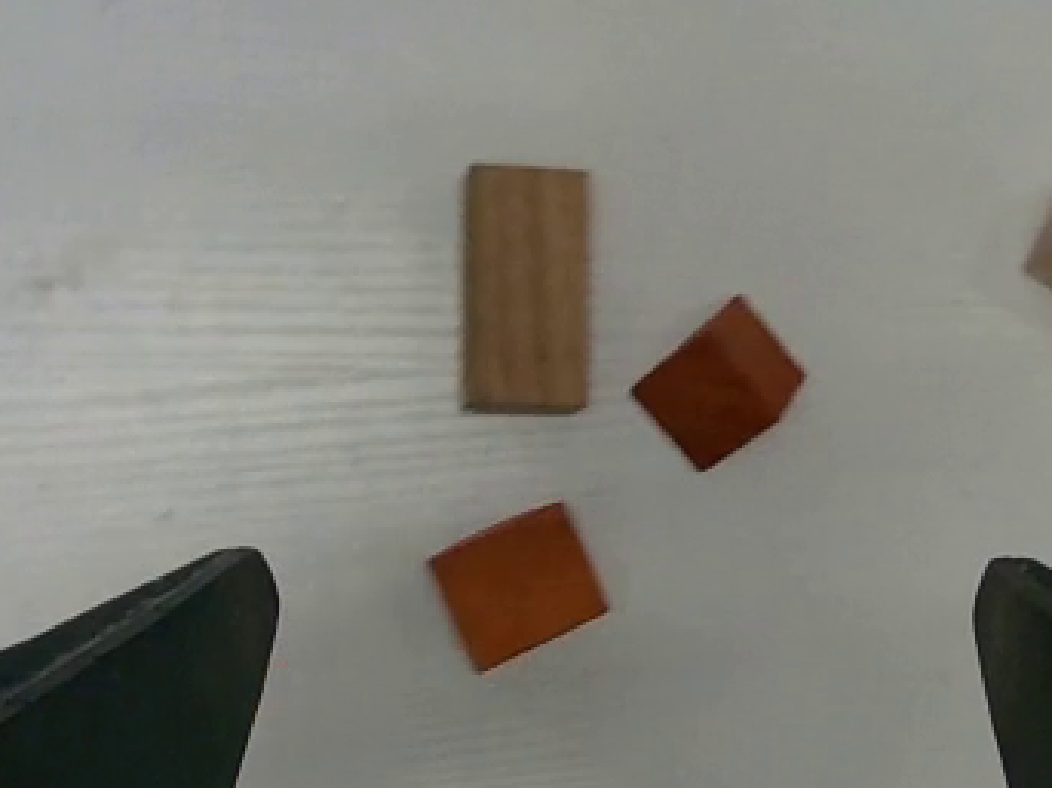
Is it true or false that the orange-brown cube at (516, 584) lies on the side of the reddish-brown cube at (719, 384) opposite the left?
false
Moving your eyes upward from the bottom of the picture, which do you hit first: the orange-brown cube at (516, 584) or the tan rectangular block at (529, 289)?
the orange-brown cube
If the reddish-brown cube at (719, 384) tows the orange-brown cube at (516, 584) behind it, which way is the pair heading in the image, right or left?
right
